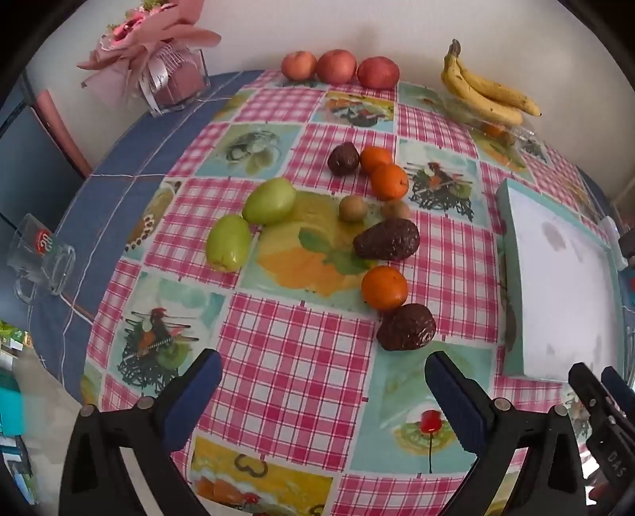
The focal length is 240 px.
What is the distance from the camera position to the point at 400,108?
0.30 metres

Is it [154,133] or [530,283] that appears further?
[154,133]

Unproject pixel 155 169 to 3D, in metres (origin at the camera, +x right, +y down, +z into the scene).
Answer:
(-0.241, -0.160, 0.268)

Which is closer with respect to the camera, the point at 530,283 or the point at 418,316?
the point at 418,316

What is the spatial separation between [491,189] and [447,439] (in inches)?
11.37

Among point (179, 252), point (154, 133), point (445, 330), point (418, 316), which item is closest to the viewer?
point (418, 316)

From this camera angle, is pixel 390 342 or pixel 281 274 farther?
pixel 281 274

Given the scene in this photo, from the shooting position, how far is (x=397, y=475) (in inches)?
5.29

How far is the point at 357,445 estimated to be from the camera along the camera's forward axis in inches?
5.80

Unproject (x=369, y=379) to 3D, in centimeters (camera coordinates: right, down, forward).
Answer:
(3.6, 7.5, 16.9)

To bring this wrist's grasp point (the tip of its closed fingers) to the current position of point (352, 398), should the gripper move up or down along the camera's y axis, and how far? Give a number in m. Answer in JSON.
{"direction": "down", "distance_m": 0.052}

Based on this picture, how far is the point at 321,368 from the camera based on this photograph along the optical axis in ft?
0.57

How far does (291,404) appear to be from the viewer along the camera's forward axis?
0.16 metres

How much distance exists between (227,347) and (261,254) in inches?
3.37

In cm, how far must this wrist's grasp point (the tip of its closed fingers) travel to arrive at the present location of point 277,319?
6.8

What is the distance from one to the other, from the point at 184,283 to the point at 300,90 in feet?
1.19

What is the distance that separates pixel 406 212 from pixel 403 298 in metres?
0.08

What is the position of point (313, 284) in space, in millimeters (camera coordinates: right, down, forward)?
(-6, 4, 199)

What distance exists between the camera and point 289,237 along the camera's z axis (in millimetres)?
217

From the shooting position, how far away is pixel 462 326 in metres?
0.18

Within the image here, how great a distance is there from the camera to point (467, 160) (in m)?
0.26

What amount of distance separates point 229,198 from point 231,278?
0.305 feet

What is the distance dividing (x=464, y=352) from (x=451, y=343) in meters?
0.02

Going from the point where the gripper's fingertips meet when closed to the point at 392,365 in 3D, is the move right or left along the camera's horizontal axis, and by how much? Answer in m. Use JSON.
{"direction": "right", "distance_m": 0.054}

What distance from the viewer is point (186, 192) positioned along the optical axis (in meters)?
0.24

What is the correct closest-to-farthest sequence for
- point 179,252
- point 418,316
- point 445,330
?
point 418,316 → point 445,330 → point 179,252

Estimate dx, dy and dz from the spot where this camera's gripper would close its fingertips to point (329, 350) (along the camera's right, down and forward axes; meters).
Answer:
(0.006, 0.019, 0.048)
